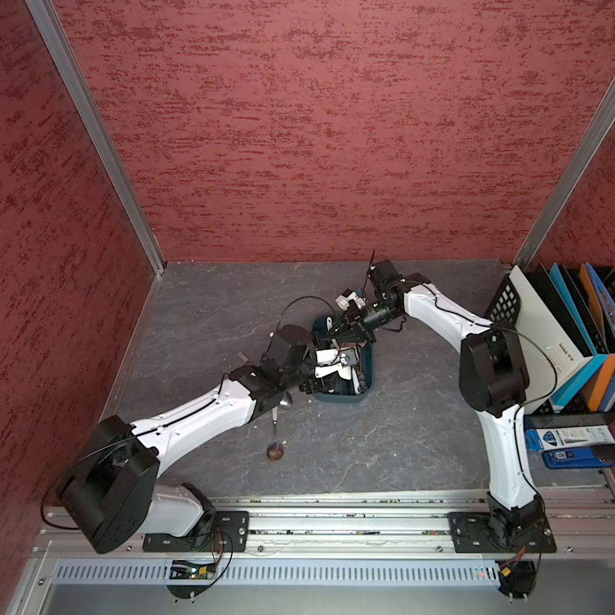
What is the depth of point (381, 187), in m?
1.037
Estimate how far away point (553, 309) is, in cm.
73.3
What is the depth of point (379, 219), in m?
1.129
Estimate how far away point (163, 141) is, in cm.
94.3
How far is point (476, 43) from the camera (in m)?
0.773
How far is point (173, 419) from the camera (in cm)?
49.0
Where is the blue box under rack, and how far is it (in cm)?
(562, 448), 84.5 cm
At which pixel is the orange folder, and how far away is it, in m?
(596, 399), 0.810 m
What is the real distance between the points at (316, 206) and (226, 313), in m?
0.410
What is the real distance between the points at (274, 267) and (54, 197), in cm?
61.1
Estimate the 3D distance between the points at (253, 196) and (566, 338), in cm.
83.2
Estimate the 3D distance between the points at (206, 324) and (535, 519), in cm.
88.2
